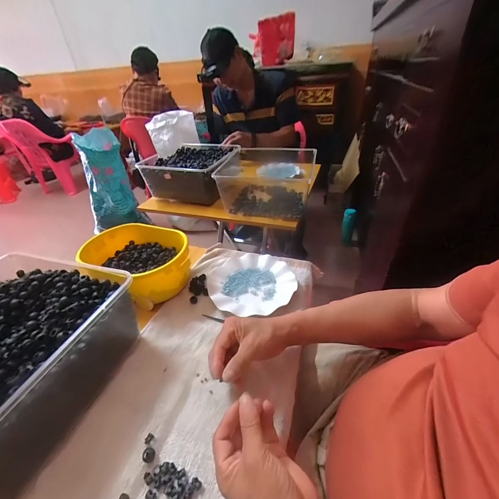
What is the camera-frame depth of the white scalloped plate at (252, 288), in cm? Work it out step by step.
Opposite edges: (207, 284), (297, 284)
Real size across the view ~ 20.3 cm
Size in the image = 297 - 207 = 90 px
Focal length ~ 250 px
Depth = focal length * real size / size in the image = 250 * 20.3 / 90 = 56.4 cm
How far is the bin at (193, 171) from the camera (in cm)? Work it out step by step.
Opposite edges: (136, 165), (237, 149)
Real size across the view ~ 40.1 cm
Size in the image = sqrt((237 - 136)**2 + (165 - 149)**2) = 102 px
Depth = focal length * real size / size in the image = 250 * 40.1 / 102 = 98.3 cm
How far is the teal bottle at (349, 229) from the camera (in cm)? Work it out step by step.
Opposite edges: (350, 208), (345, 245)
Real size across the view ~ 20.8 cm
Size in the image = sqrt((350 - 345)**2 + (245 - 208)**2) = 37 px
Depth = focal length * real size / size in the image = 250 * 20.8 / 37 = 140.5 cm
